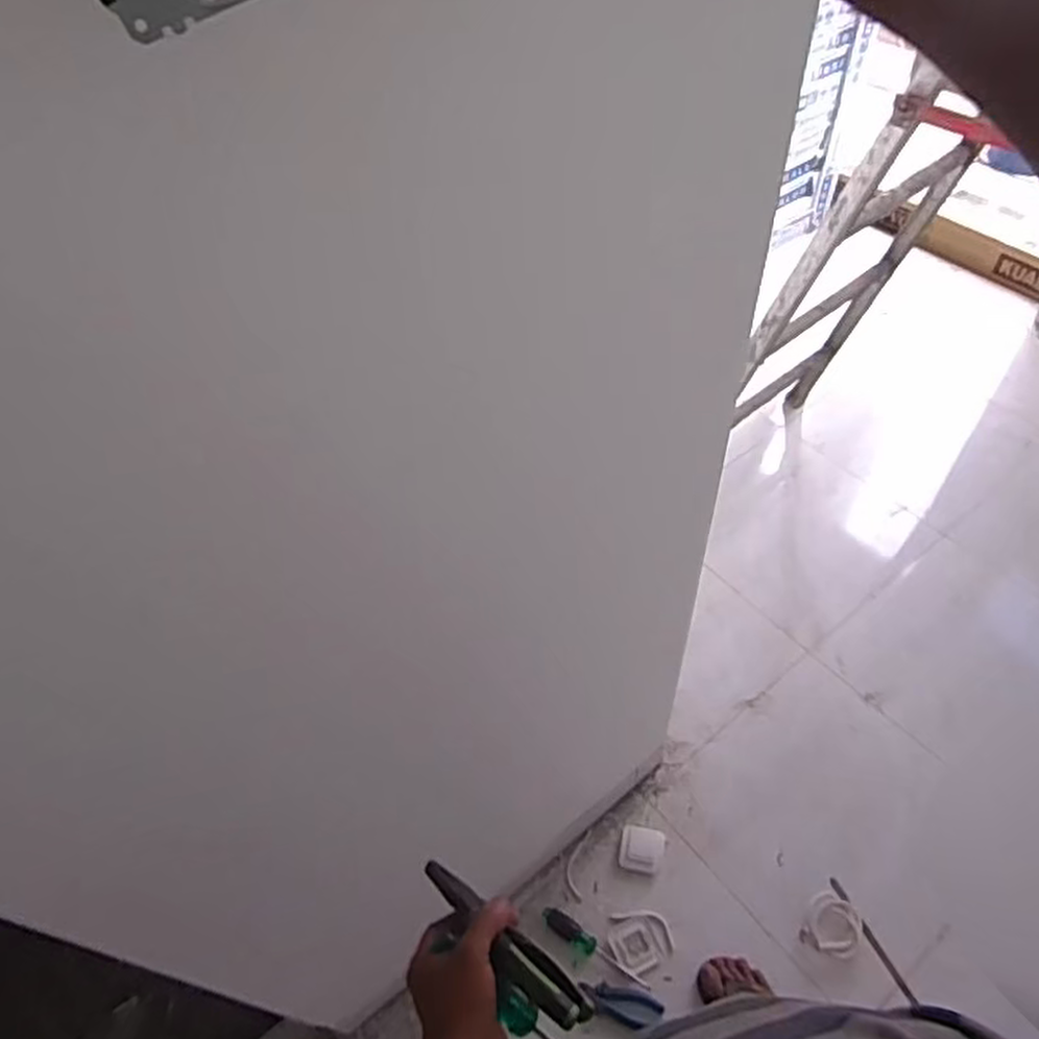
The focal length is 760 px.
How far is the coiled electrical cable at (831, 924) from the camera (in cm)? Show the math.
Edge pixels: (806, 908), (859, 945)
Actual size ≈ 11.6 cm
Size in pixels = √((859 − 806)² + (945 − 908)²) = 65 px
Depth = focal length × actual size ÷ size in pixels = 760 × 11.6 ÷ 65 = 135.6 cm
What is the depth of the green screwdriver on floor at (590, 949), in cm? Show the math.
Edge pixels: (548, 906), (646, 988)
Actual size ≈ 23.6 cm
Size in pixels = √((646 − 548)² + (988 − 906)²) = 128 px
Depth = focal length × actual size ÷ size in pixels = 760 × 23.6 ÷ 128 = 140.1 cm
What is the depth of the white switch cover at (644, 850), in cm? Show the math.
Edge pixels: (646, 826), (636, 873)
Actual size ≈ 9.4 cm
Size in pixels = √((646 − 636)² + (873 − 826)²) = 48 px
Depth = focal length × actual size ÷ size in pixels = 760 × 9.4 ÷ 48 = 148.8 cm
